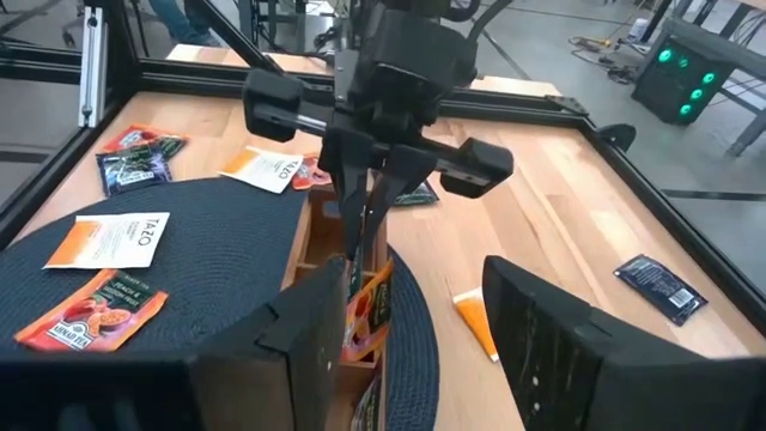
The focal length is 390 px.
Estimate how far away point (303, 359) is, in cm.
6.5
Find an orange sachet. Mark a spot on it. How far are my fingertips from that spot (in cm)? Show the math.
Where the fingertips would meet: pixel (420, 278), depth ≈ 10.9 cm
Orange sachet: pixel (469, 301), depth ≈ 36.1 cm
Forward = object depth − fingertip depth = 36.1 − 10.9 = 25.2 cm
Right of the fingertips ≈ 7.0 cm
Down from the fingertips ≈ 6.4 cm
Total distance = √(forward² + right² + down²) = √(25.2² + 7.0² + 6.4²) = 26.9 cm
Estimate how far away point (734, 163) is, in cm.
255.4
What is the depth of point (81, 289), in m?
0.31
